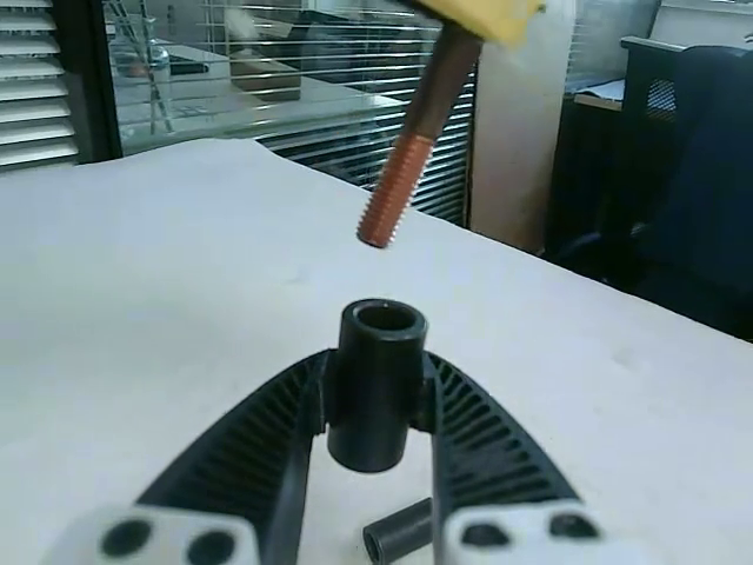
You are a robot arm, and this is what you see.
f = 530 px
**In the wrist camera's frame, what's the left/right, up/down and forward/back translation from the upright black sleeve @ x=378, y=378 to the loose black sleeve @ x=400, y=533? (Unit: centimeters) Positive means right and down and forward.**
[+0.8, +8.7, +11.2]

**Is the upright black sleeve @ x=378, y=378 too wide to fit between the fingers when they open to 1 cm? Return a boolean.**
True

